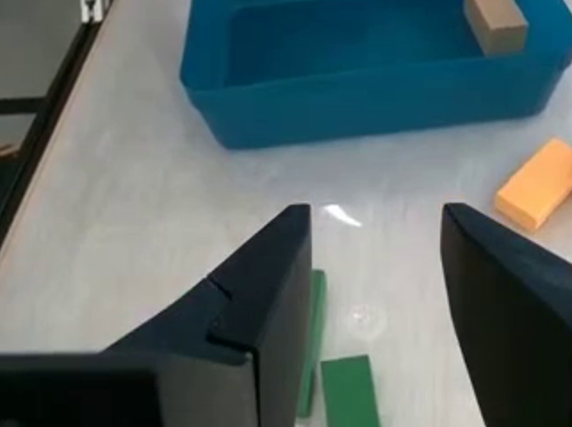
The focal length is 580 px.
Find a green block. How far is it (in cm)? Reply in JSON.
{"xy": [348, 379], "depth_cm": 28.2}
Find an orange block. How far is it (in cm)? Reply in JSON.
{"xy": [539, 187], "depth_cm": 34.5}
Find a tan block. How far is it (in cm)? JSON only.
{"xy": [494, 16], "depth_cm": 43.0}
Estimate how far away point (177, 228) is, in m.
0.367
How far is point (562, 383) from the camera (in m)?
0.065
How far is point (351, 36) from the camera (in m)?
0.474
